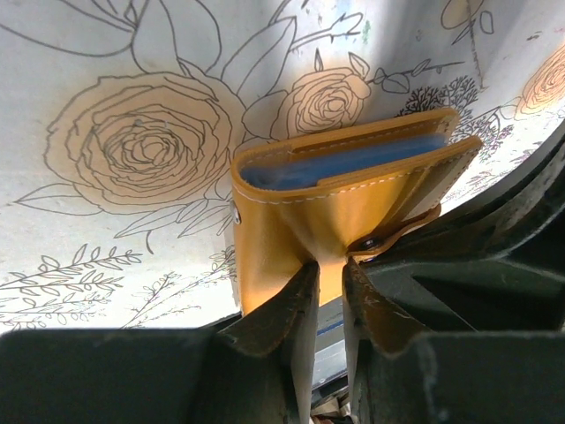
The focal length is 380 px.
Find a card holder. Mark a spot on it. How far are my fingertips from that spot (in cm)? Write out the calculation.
Where the fingertips would meet: pixel (327, 264), depth ≈ 14.9 cm
Card holder: pixel (327, 216), depth ≈ 10.7 cm
Ahead = object depth − fingertip depth = 10.7 − 14.9 = -4.2 cm
Right of the fingertips ≈ 0.1 cm
Down from the fingertips ≈ -1.9 cm
Distance = √(ahead² + right² + down²) = √((-4.2)² + 0.1² + (-1.9)²) = 4.6 cm
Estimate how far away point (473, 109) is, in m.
0.134
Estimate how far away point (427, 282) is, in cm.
12.9
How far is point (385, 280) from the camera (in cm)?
14.7
